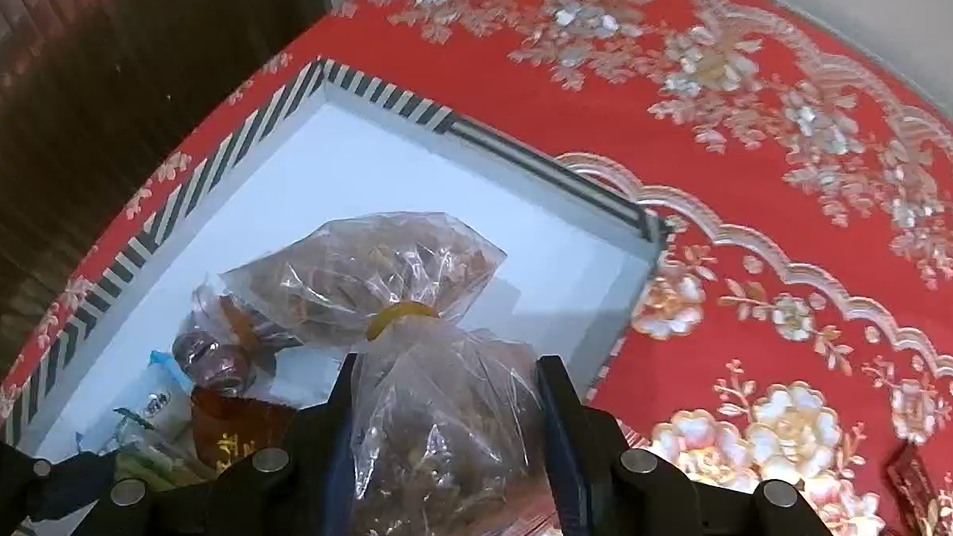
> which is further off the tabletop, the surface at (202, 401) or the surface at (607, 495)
The surface at (607, 495) is higher.
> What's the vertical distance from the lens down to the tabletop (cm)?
It's 21.7 cm up.
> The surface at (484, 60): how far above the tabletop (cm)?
It's 0.0 cm up.
